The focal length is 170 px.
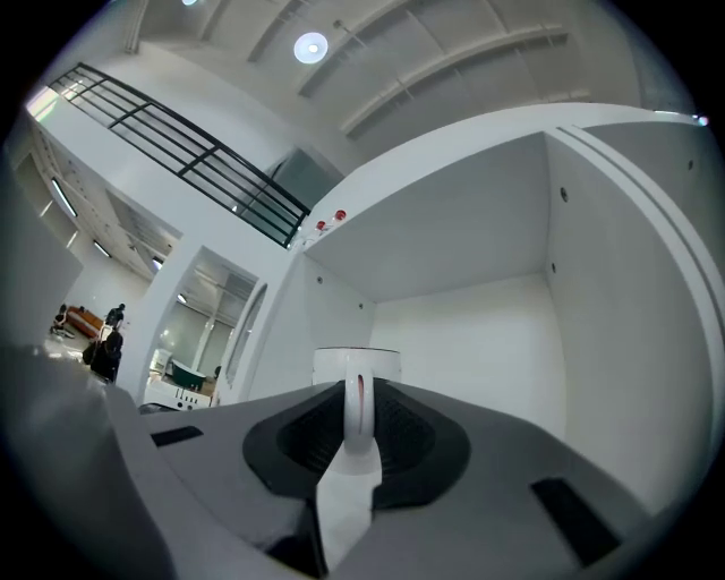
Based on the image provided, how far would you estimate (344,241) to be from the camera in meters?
0.290

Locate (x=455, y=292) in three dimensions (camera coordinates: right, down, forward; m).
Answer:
(0.191, 0.000, 0.328)

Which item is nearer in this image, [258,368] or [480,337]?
[258,368]

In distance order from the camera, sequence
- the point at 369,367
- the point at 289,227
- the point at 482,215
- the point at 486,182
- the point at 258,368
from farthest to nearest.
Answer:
the point at 289,227
the point at 258,368
the point at 482,215
the point at 486,182
the point at 369,367

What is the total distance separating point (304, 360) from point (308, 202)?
3.334 meters

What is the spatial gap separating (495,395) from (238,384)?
399mm

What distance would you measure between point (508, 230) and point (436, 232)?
0.342 feet

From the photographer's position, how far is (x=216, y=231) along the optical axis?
1.278 m

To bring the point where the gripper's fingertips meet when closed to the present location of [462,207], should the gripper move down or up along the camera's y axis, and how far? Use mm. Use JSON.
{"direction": "up", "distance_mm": 162}

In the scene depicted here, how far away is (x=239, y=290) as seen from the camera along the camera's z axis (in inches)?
85.68

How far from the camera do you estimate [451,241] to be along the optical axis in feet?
0.782

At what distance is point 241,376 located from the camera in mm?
216

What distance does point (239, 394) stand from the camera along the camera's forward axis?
19.7 centimetres

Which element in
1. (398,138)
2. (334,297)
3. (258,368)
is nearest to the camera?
(258,368)

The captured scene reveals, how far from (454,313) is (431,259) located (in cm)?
12.0

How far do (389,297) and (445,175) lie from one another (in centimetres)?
29.8

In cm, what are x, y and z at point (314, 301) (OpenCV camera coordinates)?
(-9.5, 1.8, 32.6)

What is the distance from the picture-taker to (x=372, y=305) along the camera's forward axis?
17.75 inches

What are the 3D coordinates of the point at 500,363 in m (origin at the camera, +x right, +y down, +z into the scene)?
(0.220, 0.113, 0.220)

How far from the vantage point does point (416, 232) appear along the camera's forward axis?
0.242 meters

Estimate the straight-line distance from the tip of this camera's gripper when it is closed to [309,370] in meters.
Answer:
0.220

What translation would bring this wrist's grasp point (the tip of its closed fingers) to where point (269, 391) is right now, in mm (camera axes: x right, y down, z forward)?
(-140, 101, 120)

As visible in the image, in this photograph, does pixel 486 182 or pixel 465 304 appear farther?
pixel 465 304

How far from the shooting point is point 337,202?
1431 millimetres

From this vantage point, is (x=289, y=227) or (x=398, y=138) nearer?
(x=289, y=227)

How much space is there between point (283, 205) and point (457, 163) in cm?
250.0

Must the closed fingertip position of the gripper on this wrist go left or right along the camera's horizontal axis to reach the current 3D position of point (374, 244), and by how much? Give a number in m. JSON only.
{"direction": "right", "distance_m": 0.026}
